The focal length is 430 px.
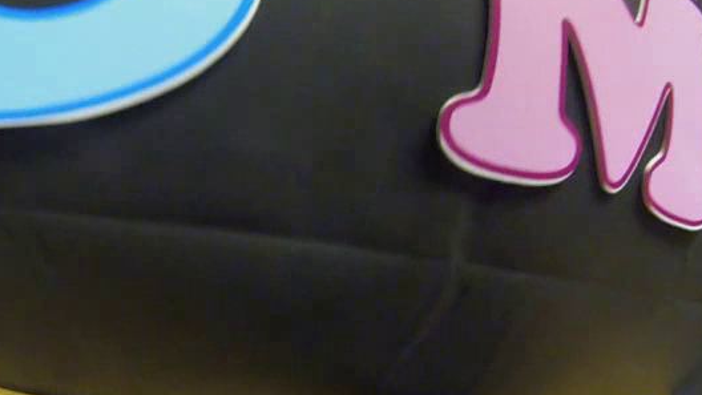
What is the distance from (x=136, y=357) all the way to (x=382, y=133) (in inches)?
10.64

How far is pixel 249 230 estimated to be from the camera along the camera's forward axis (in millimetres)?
259

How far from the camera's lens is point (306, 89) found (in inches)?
9.36

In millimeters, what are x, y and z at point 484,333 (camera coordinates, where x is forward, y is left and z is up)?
(329, -118, -117)

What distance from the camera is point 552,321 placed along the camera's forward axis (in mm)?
338

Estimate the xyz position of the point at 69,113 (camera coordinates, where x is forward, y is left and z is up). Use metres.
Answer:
(0.207, 0.156, 0.064)

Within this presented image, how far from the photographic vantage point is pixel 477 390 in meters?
0.367

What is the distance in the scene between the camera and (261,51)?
8.90 inches

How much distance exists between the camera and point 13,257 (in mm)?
232

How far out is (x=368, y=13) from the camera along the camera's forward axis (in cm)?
23.2

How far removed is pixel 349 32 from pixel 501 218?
0.545 feet

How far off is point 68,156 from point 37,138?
0.081ft

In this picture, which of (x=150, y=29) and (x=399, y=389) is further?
(x=399, y=389)

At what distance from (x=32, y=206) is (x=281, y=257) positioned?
6.81 inches

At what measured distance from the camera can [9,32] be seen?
0.181 m

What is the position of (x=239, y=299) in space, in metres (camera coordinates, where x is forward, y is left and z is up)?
(0.278, 0.075, -0.080)

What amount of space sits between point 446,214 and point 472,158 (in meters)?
0.045

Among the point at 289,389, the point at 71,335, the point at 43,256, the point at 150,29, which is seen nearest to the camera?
the point at 150,29

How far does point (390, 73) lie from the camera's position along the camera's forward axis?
24.5 centimetres

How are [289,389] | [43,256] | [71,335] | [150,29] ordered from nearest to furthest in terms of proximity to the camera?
[150,29] < [43,256] < [71,335] < [289,389]

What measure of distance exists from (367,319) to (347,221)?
90 mm

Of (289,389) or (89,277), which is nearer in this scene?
(89,277)

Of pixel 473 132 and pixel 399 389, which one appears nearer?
pixel 473 132
